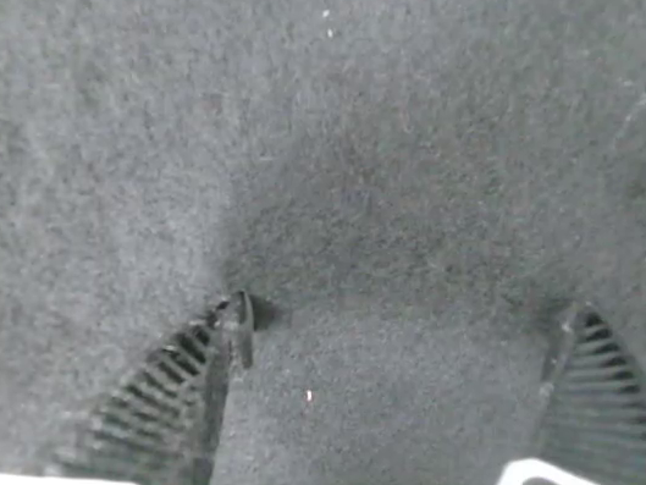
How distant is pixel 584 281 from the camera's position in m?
0.124

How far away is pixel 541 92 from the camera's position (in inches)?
4.19

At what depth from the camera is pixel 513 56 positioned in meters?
0.103

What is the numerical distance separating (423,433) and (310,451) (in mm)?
28

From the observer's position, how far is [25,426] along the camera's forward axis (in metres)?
0.128

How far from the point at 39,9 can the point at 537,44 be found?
89mm

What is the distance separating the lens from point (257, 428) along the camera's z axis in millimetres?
134

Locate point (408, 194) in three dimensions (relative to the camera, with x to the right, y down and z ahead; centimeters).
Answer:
(1.7, -1.0, 11.3)

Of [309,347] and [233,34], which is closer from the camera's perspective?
[233,34]

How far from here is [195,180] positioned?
108 mm

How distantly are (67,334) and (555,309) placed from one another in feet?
0.352

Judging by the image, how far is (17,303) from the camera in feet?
0.380

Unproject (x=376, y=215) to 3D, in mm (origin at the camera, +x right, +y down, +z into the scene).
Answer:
(11, -6, 114)

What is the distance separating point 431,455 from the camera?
0.141 m

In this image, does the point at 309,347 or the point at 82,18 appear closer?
the point at 82,18

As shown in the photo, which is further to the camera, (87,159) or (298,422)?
(298,422)

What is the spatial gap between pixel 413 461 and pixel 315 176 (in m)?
0.078

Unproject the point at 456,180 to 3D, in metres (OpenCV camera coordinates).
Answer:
(0.026, -0.012, 0.112)

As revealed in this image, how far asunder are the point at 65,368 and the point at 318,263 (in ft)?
0.204

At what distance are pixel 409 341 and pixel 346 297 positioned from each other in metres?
0.019

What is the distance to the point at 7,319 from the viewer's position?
0.384ft
